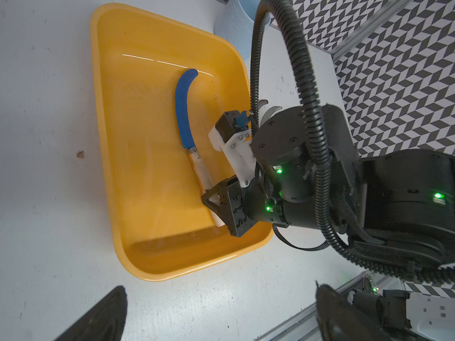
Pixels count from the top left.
Prompt: Relative to the gripper, is the blue blade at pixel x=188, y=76 on the left? (yes/no)
Response: yes

Prompt: From the fingertips, how far forward (along the gripper axis) is the blue blade? Give it in centimeters. Tell me briefly.
Response: The blue blade is 34.3 centimeters ahead.

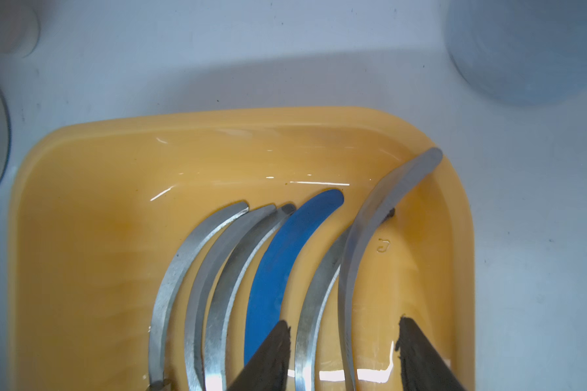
Prompt: Relative to the gripper, is the grey-bladed sickle at pixel x=243, y=253 on the left? (yes/no)
Response: yes

Prompt: From the fingertips, how far forward (along the gripper axis) is the grey-bladed sickle at pixel x=243, y=253? Give it in centimeters. Tell me briefly.
Response: The grey-bladed sickle at pixel x=243, y=253 is 6.6 centimeters ahead.

